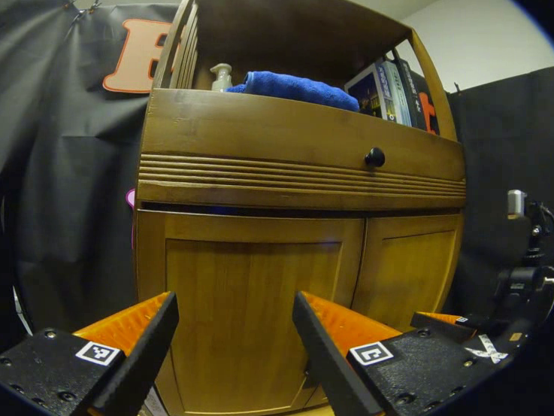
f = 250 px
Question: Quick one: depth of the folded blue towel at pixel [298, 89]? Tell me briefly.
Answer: I'd say 28.1 cm.

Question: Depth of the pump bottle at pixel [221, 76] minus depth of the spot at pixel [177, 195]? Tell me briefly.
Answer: It's 22.4 cm farther away.

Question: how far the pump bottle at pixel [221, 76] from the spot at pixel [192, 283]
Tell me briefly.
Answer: Somewhere around 46.6 cm.

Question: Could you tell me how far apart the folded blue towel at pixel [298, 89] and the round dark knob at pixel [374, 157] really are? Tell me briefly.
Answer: Best guess: 14.0 cm.

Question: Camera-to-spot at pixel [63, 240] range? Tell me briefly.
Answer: About 38.8 cm.

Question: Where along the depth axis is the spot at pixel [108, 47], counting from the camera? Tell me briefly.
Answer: About 43.1 cm from the camera.

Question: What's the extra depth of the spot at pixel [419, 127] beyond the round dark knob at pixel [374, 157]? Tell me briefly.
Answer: Close to 16.9 cm.

